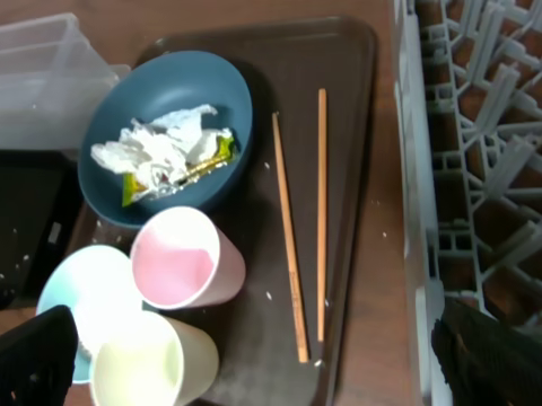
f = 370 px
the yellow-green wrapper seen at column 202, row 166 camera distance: 37cm
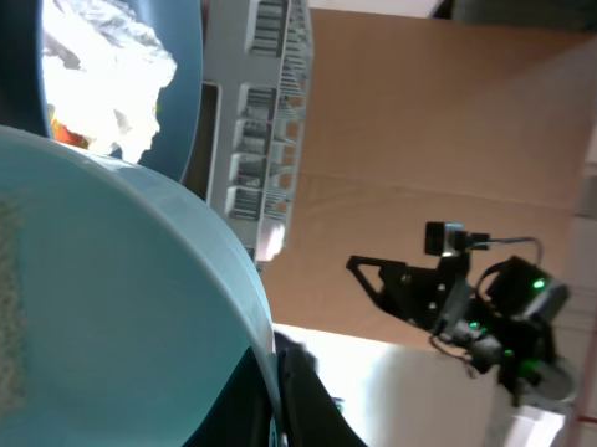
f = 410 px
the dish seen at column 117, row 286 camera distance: 12cm
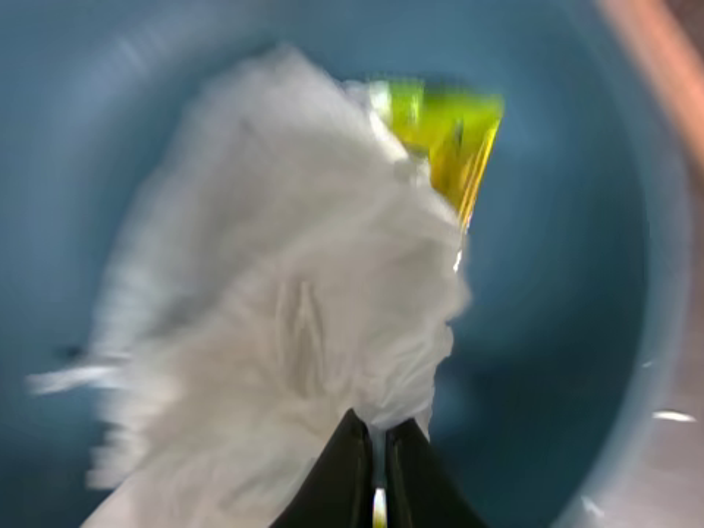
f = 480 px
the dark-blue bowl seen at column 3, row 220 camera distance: 14cm
